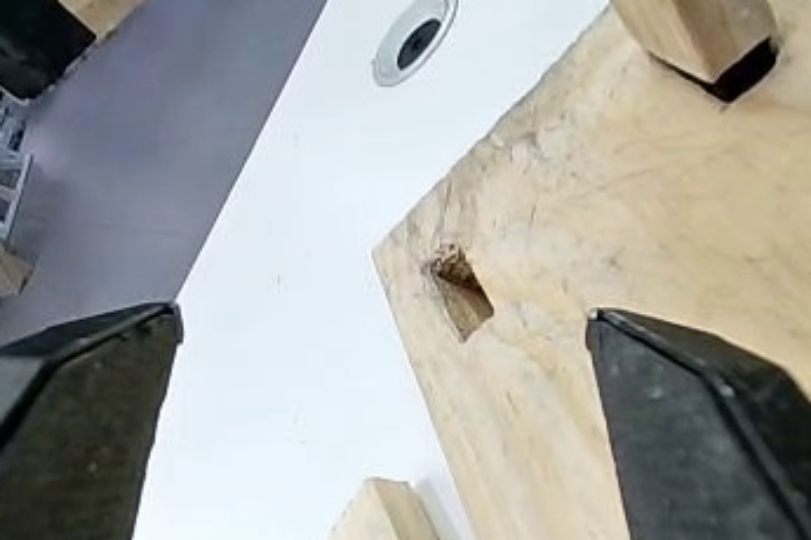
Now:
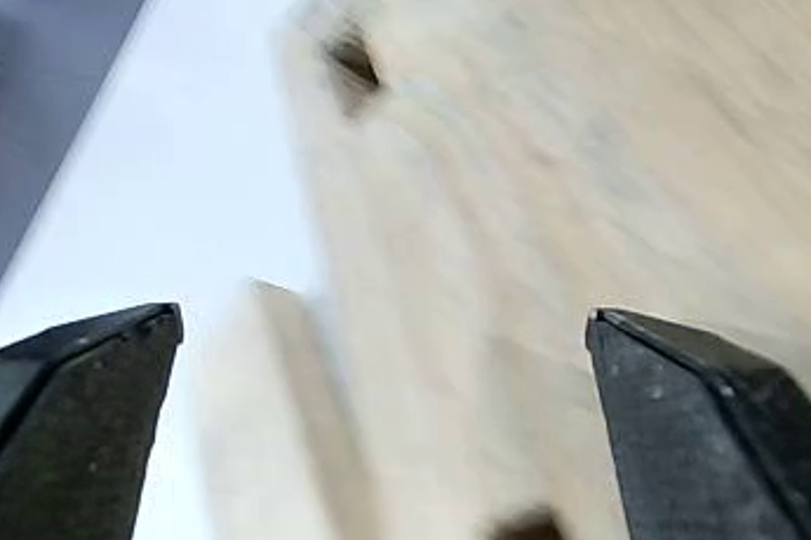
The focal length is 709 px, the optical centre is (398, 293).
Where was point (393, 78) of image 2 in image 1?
[502, 302]
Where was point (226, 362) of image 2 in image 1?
out of view
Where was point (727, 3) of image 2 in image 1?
out of view
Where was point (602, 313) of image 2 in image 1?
on the gripper
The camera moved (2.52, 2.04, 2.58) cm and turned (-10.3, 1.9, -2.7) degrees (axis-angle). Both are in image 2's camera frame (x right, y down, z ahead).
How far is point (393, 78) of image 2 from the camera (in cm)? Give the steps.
Same point in image 1: (502, 302)
Lens distortion: small
Without the rotation = (502, 302) rotated by (10.3, -1.9, 2.7) degrees = (482, 178)
Parallax in y = 178 - 78 = 100 px
Pixels from centre = 178 - 293 = -115 px
Depth = (focal length * move down - pixels from centre * move ahead) / parallax = (709 * 2.04 - (-115) * 2.58) / 100 = (1446.36 - (-296.7)) / 100 = 1743.06 / 100 = 17.4 cm
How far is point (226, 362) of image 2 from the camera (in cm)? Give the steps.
Same point in image 1: out of view, so can't triangulate
Depth ≈ 17.9 cm
